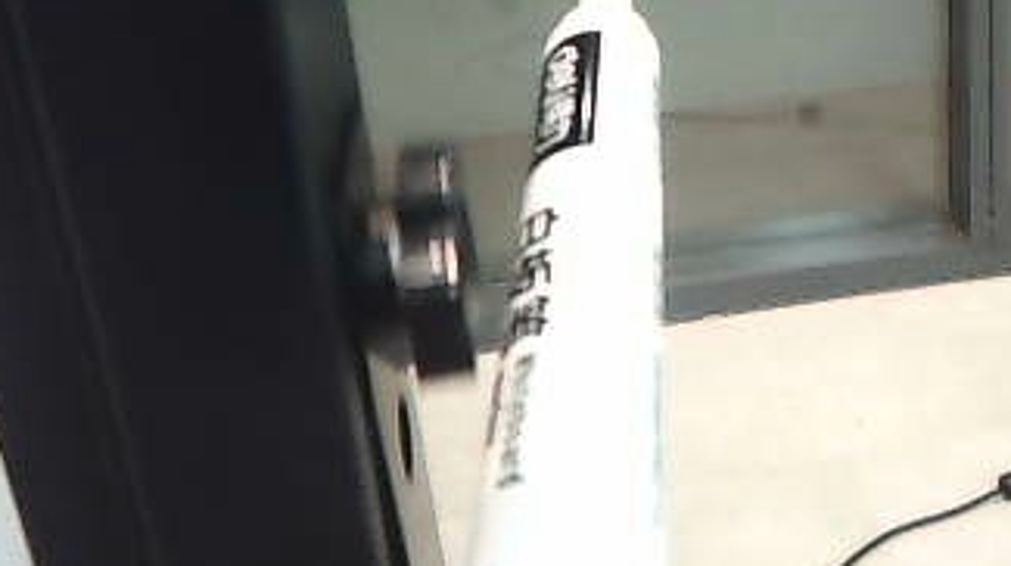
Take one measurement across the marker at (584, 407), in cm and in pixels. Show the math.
Actual size ≈ 1.4 cm
Endpoints: (495, 398), (662, 415)
Apparent size = √((662 − 495)² + (415 − 398)²) = 168 px
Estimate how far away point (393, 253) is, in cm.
13.3
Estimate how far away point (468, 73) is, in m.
1.570
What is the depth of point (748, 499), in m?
1.498
